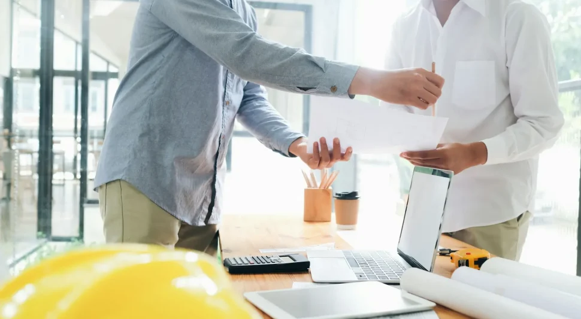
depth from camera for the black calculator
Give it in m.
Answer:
1.39 m
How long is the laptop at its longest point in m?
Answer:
0.37 m
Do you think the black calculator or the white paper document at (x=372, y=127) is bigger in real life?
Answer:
the white paper document
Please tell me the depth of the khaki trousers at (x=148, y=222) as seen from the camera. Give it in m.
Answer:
1.54 m
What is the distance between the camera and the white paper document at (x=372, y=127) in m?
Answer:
1.51 m
